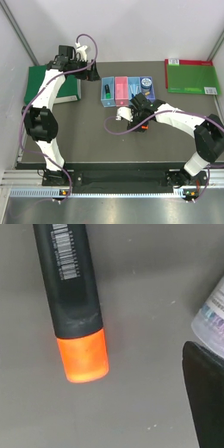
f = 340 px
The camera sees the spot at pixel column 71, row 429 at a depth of 24.9 centimeters.
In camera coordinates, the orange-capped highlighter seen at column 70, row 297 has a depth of 17.3 centimeters.
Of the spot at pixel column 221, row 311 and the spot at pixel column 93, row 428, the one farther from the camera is the spot at pixel column 93, row 428.
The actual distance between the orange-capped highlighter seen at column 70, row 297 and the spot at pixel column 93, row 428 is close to 12.0 centimeters.
